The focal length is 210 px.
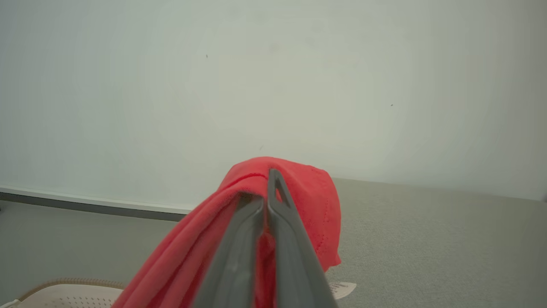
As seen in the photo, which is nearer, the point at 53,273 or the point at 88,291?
the point at 88,291

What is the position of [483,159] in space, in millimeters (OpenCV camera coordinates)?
(728, -42, 685)

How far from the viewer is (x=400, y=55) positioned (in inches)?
21.42

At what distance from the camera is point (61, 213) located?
705 mm

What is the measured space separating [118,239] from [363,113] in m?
0.884

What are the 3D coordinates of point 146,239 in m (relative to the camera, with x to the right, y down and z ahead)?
(-0.433, 0.232, 0.691)

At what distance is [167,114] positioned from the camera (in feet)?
2.001

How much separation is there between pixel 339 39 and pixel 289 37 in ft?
0.429

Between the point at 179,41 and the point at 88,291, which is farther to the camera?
the point at 179,41

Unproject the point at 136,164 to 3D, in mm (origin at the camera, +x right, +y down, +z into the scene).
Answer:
(-457, -23, 679)

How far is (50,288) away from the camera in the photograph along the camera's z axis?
39.4 centimetres

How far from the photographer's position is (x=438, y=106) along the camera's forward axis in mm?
605

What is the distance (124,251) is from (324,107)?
76.5cm

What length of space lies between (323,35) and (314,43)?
30mm

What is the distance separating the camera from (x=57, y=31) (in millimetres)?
504

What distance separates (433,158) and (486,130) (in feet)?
0.605

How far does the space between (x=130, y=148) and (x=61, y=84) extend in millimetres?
257

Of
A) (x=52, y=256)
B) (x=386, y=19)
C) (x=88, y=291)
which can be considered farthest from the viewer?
(x=52, y=256)

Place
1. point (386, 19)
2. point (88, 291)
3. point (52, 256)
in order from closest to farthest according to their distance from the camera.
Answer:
point (88, 291), point (386, 19), point (52, 256)

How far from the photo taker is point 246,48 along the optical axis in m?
0.540

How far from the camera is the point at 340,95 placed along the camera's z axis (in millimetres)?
594

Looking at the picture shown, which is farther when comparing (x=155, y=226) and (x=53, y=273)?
(x=155, y=226)

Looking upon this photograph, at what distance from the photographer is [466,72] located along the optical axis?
559mm
